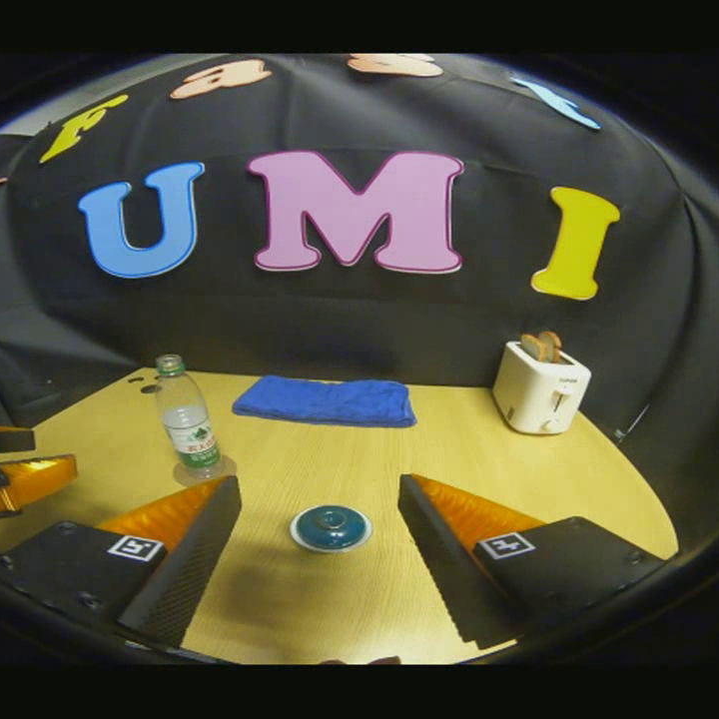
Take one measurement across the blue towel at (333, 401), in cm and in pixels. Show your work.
True size ≈ 35.8 cm
Edge pixels: (240, 397), (410, 405)
Size in the image = √((410 - 240)² + (405 - 397)²) = 170 px
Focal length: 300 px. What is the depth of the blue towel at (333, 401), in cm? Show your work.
Distance = focal length × true size / size in the image = 300 × 35.8 / 170 = 63.2 cm
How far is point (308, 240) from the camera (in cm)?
48.9
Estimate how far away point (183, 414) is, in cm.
32.2
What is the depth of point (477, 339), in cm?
57.4
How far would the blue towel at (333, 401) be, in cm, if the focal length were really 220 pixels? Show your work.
Distance = focal length × true size / size in the image = 220 × 35.8 / 170 = 46.3 cm
